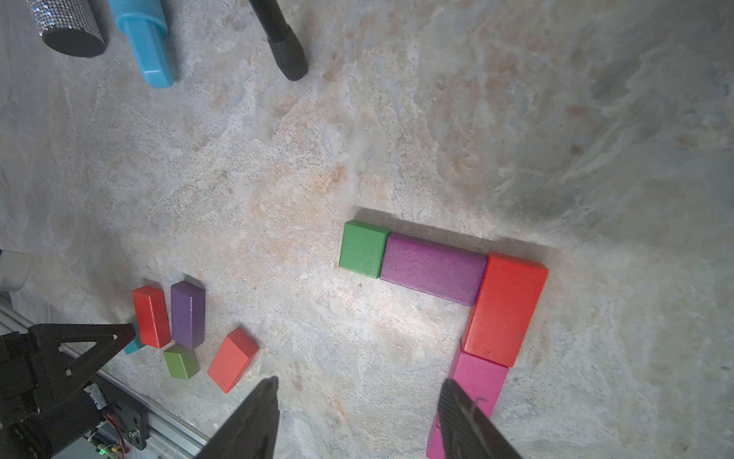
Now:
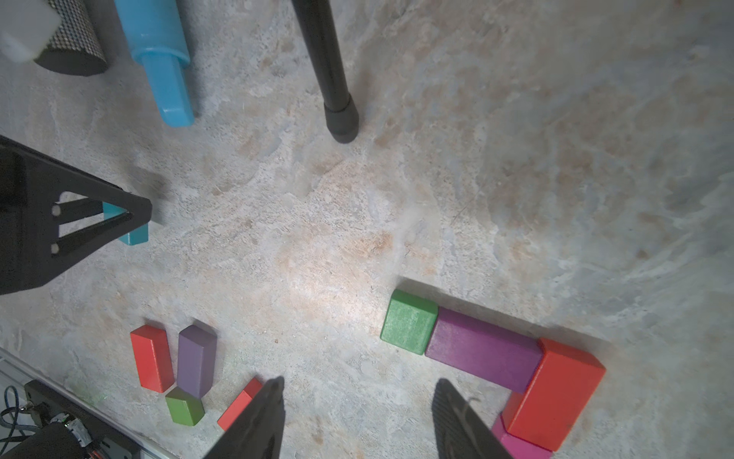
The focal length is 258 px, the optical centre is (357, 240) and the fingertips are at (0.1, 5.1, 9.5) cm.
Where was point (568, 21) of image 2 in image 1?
out of view
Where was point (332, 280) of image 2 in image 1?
[298, 220]
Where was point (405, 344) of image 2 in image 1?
[361, 269]
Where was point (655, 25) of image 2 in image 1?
out of view
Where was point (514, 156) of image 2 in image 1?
[445, 69]
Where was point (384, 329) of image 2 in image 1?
[342, 258]
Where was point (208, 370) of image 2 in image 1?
[199, 323]
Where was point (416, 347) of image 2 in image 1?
[371, 271]
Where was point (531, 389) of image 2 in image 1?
[481, 301]
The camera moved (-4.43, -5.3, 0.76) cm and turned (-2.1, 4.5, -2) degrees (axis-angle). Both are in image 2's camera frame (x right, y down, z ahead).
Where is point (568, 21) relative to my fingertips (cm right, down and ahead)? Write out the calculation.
In image 1: out of view, so can't triangulate
Depth ≈ 12.4 cm
Right of the camera ≈ 10.2 cm
Down from the camera ≈ -9.8 cm
Offset = (right, down, depth) - fingertips = (10.2, -9.8, 12.4) - (0.1, 5.1, 9.5) = (10.1, -14.9, 2.9) cm
Would closing now pinch that exact spot? no
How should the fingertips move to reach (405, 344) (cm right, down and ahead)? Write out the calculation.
In image 1: (361, 269)
Lens distortion: small
Corrected for the turn = (361, 269) rotated by (2.1, -4.5, 2) degrees = (340, 259)
Disparity in y = 259 - 344 = -85 px
Pixels from centre = 259 - 240 = 19 px
Depth = (focal length × move down - pixels from centre × move ahead) / disparity = (258 × (-5.3) - 19 × 0.76) / (-85) = (-1367.4 - 14.44) / (-85) = -1381.84 / (-85) = 16.3 cm
Right of the camera ≈ 3.1 cm
Down from the camera ≈ 6.1 cm
Offset = (right, down, depth) - fingertips = (3.1, 6.1, 16.3) - (0.1, 5.1, 9.5) = (3.0, 1.0, 6.8) cm
Would closing now pinch that exact spot? no
